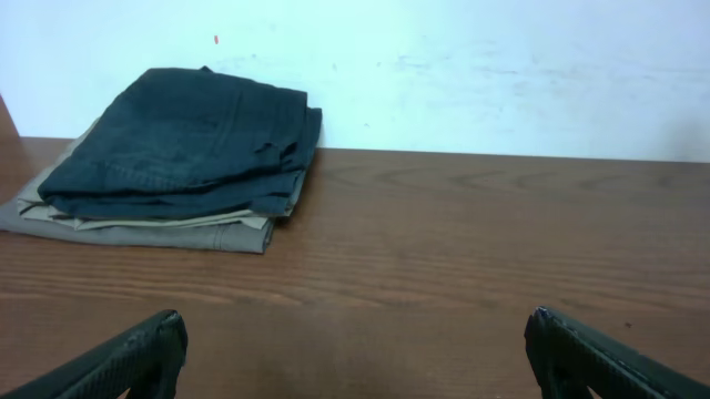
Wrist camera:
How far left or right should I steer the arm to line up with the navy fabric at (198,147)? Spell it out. eighteen centimetres to the left
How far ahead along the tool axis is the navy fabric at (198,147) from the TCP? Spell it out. thirty-two centimetres
